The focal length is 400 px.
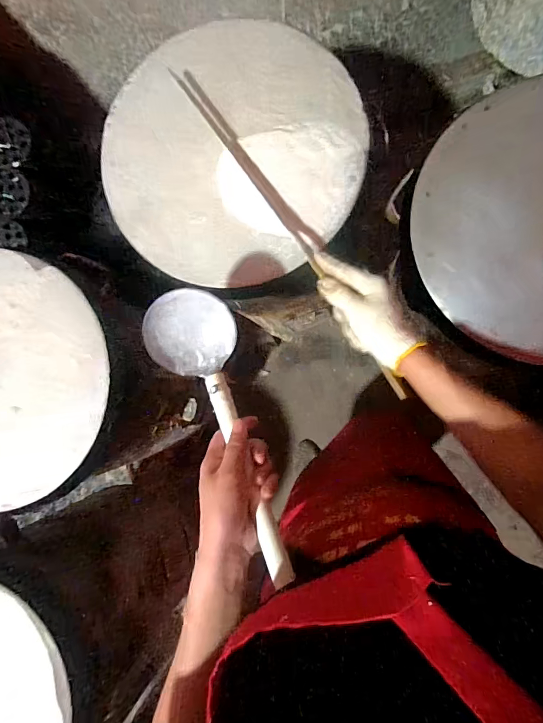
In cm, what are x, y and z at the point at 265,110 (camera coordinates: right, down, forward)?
(-0.4, -34.3, 56.9)

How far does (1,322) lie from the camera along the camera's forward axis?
607mm

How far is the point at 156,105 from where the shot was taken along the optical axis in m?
0.586

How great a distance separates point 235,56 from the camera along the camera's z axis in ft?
1.925

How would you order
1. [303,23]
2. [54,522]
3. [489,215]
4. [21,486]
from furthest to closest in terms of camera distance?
[303,23], [54,522], [21,486], [489,215]

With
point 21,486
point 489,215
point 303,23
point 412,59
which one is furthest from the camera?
point 412,59

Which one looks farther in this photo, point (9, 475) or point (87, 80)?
point (87, 80)

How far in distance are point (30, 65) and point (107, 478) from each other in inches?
47.03

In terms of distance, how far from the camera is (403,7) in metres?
1.026

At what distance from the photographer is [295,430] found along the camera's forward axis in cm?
136.6

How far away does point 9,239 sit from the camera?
0.860m

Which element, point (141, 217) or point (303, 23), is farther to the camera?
point (303, 23)

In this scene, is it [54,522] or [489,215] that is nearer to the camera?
[489,215]

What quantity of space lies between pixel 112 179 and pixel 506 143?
54.5 centimetres

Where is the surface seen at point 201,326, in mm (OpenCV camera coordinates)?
(-74, -36, 449)

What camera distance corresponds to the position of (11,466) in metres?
0.589

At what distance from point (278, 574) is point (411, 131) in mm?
1477

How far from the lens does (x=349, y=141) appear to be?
0.544m

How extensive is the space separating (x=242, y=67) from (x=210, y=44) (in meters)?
0.061

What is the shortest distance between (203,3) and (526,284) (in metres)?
0.947

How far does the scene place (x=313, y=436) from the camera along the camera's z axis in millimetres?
1349

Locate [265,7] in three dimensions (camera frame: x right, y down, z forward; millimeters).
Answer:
(-6, -808, 960)

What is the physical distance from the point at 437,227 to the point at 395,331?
0.639 ft
